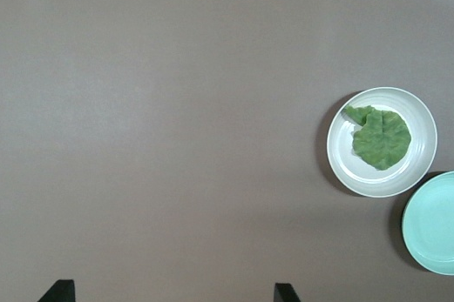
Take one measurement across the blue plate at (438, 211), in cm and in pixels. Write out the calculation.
Actual span ≈ 18.5 cm
Edges: (437, 176), (437, 272)
Span in pixels = 272 − 176 = 96 px
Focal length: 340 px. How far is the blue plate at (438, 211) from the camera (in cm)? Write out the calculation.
Distance from the camera = focal length × actual span / span in pixels = 340 × 18.5 / 96 = 65.5 cm
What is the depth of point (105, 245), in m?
0.645
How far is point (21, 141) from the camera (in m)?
0.623
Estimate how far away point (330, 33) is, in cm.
60.3
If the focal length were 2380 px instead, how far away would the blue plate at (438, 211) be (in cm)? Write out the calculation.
Distance from the camera = focal length × actual span / span in pixels = 2380 × 18.5 / 96 = 458.6 cm
